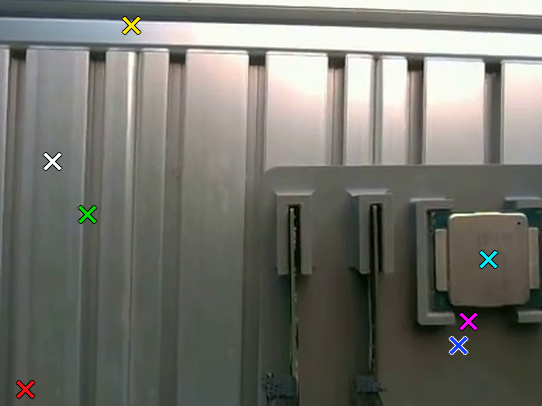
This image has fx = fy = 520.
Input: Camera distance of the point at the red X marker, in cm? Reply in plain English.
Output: Relative to the camera, the point at the red X marker sits at a depth of 25.9 cm.
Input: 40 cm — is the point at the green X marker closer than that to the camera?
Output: yep
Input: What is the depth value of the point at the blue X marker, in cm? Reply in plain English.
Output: The point at the blue X marker is at a depth of 24.7 cm.
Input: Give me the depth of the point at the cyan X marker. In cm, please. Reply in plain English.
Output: The range from the camera to the point at the cyan X marker is 23.4 cm.
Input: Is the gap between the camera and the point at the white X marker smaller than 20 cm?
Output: nope
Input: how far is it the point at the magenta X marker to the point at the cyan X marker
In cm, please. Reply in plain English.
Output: A straight line from the point at the magenta X marker to the point at the cyan X marker would be 3.4 cm long.
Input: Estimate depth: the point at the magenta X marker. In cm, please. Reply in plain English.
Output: As far as I can tell, the point at the magenta X marker is 24.7 cm from the camera.
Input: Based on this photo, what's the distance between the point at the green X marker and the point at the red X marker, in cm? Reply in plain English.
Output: The point at the green X marker and the point at the red X marker sit about 9.1 cm from each other.
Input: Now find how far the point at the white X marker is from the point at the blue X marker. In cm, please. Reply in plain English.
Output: The point at the blue X marker and the point at the white X marker are 21.8 cm apart.
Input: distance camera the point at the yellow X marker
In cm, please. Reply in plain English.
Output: As far as I can tell, the point at the yellow X marker is 26.1 cm from the camera.
